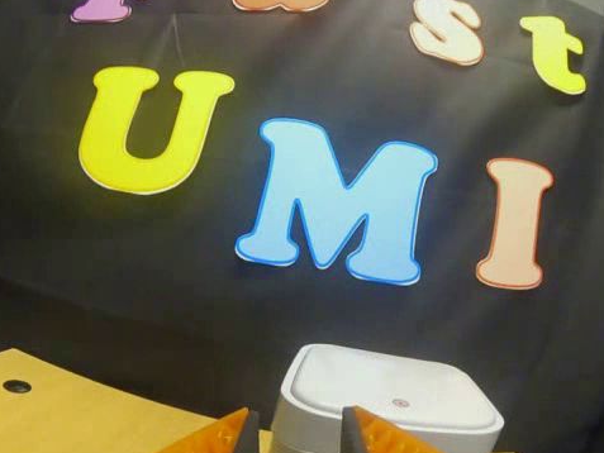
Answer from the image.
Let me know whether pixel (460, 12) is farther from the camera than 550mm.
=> yes
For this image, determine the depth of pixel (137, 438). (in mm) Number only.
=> 511
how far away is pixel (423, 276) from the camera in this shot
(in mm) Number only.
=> 724
